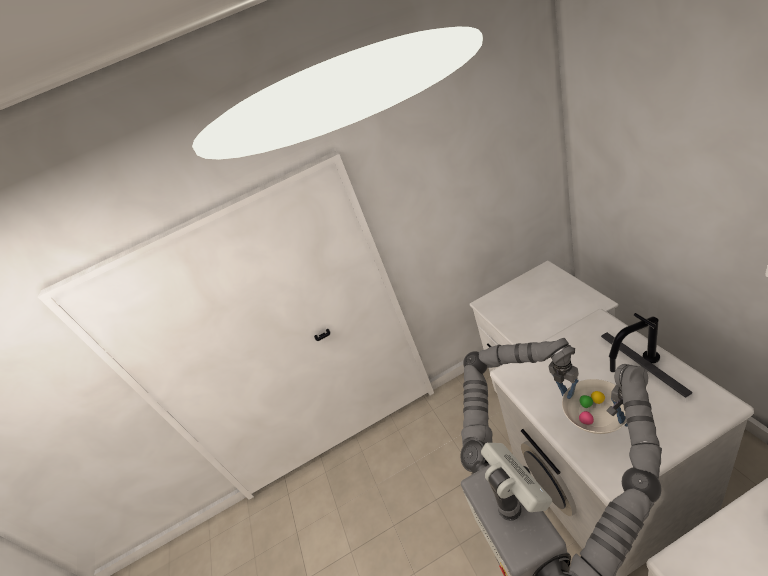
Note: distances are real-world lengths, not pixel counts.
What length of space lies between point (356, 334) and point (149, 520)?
195.5cm

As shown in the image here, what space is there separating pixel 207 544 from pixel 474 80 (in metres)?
3.43

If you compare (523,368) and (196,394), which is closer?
(523,368)

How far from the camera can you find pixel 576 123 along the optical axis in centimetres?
262.6

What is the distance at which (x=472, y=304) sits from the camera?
2694 mm

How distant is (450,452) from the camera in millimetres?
2952

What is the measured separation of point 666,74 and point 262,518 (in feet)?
11.47

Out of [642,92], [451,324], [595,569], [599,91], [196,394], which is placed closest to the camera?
[595,569]

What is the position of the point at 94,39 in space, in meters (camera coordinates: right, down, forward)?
(-0.077, -0.066, 0.115)

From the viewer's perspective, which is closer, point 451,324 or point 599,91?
point 599,91

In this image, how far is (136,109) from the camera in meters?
1.87

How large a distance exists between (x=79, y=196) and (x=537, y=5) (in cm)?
246.7

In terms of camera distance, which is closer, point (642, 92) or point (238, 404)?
point (642, 92)

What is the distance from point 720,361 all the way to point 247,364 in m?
2.75

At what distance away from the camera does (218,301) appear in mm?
2343

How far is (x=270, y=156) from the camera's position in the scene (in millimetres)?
2169

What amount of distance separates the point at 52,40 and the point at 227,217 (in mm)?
2215

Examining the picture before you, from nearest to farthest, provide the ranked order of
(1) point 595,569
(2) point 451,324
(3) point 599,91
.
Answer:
(1) point 595,569 < (3) point 599,91 < (2) point 451,324

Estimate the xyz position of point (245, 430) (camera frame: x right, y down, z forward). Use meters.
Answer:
(-0.904, 0.930, 2.835)

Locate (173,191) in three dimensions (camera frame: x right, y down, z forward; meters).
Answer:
(-1.008, -0.462, 2.080)

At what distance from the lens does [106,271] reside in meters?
2.06

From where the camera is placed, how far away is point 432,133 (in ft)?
7.98

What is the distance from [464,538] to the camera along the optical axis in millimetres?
2513
